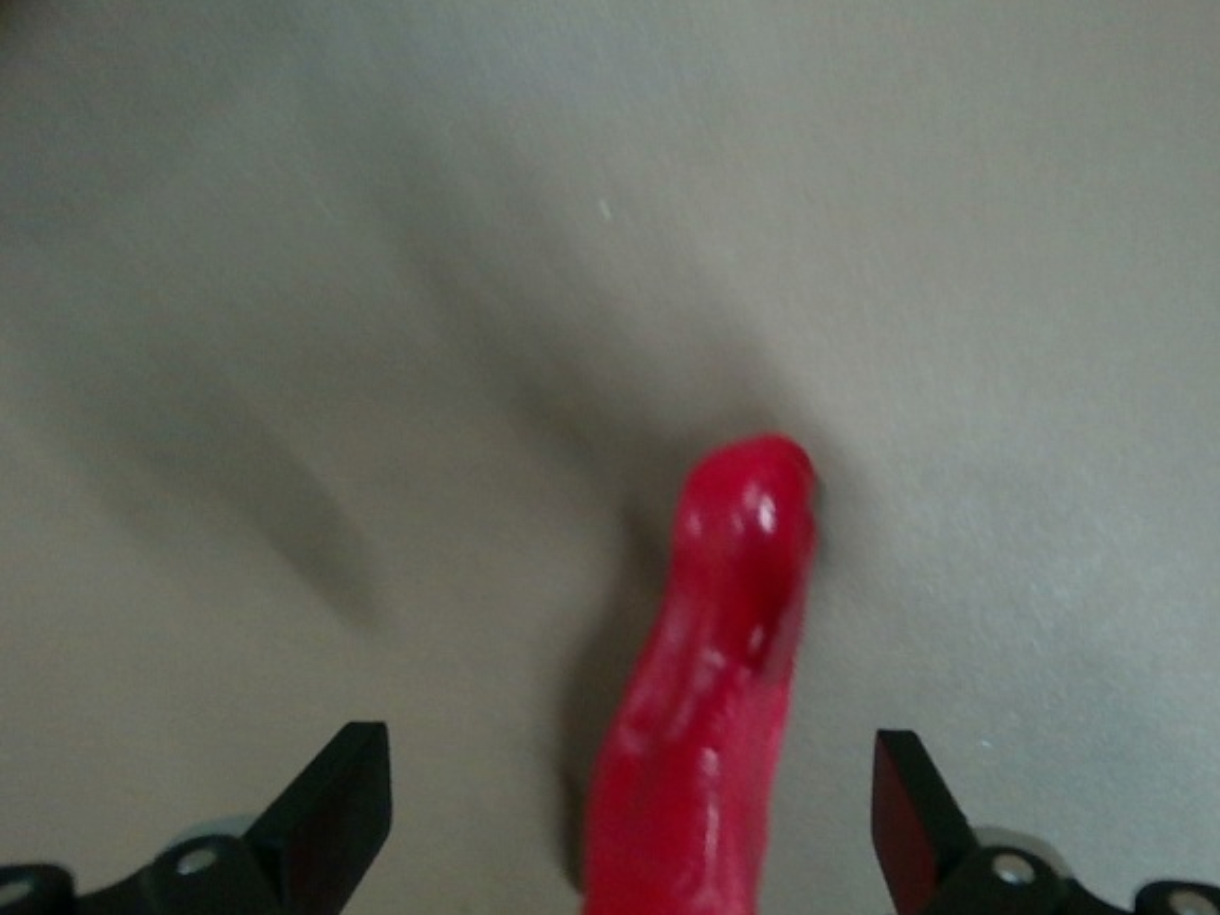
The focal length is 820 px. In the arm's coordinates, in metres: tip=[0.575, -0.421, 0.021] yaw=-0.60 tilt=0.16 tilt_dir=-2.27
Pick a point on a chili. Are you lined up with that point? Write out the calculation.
Chili: pixel (710, 731)
Spot straight below the gripper: (632, 776)
Error right in the picture ~ 0.016 m
Error up in the picture ~ 0.014 m
Picture right, in the arm's axes = (cos(yaw), sin(yaw)) = (cos(-0.60), sin(-0.60)) = (0.825, -0.565)
Picture up, in the arm's axes = (-sin(yaw), cos(yaw)) = (0.565, 0.825)
Move = error right * picture right + error up * picture up = 0.016 * (0.825, -0.565) + 0.014 * (0.565, 0.825) = (0.021, 0.003) m
New position = tip + move = (0.575, -0.421) + (0.021, 0.003) = (0.596, -0.418) m
Distance to move = sqrt(0.021**2 + 0.003**2) = 0.021 m
Lined up (within 0.02 m)? 0.021 >= 0.02, so no
